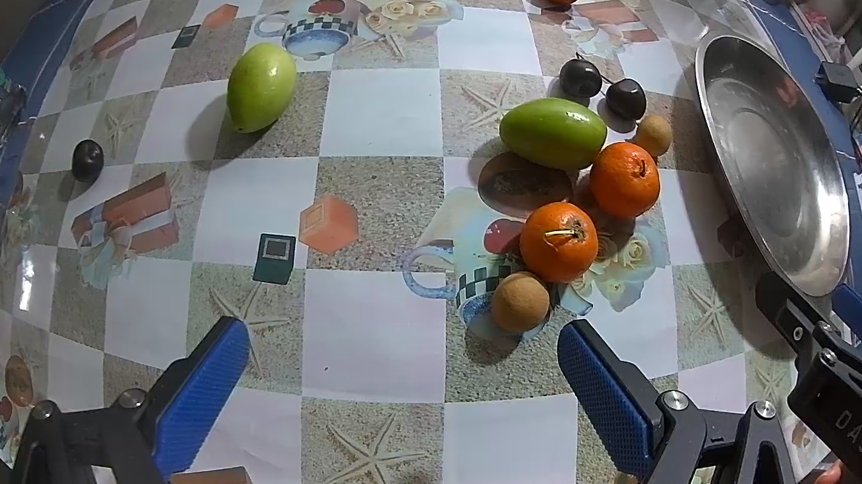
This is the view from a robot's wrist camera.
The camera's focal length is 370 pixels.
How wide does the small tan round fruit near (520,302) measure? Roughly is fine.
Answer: 3 centimetres
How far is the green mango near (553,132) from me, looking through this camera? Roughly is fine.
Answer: 17 centimetres
